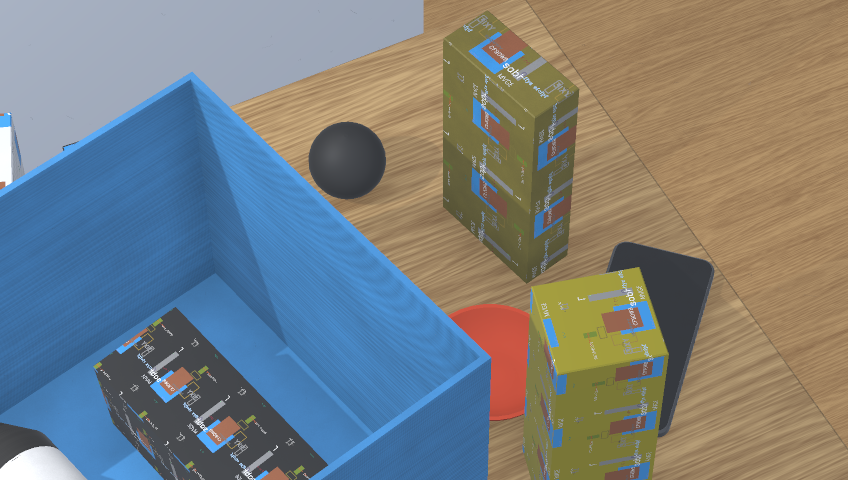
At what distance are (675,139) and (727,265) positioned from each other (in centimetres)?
19.3

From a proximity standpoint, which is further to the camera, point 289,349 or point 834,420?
point 834,420

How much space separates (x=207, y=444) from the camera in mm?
1572

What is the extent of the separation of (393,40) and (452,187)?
1.599 feet

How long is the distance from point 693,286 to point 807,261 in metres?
1.05

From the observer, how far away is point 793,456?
166.1cm

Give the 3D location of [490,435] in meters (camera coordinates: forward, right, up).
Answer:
(1.672, 0.046, -0.137)

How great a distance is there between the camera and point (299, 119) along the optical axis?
1.84 metres

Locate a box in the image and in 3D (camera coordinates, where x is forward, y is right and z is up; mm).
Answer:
(508,145), at (1651, 58, 65)

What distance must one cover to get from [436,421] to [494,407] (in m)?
0.23

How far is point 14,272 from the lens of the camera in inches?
62.37

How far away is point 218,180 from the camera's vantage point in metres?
1.64

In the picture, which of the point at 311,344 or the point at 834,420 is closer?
the point at 311,344

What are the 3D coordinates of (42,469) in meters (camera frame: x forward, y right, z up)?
(1.543, -0.246, -0.148)

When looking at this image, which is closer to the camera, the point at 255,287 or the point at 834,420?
the point at 255,287

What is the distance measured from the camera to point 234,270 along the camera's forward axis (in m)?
1.72

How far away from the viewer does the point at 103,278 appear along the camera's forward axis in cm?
166.0

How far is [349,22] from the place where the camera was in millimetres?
2174
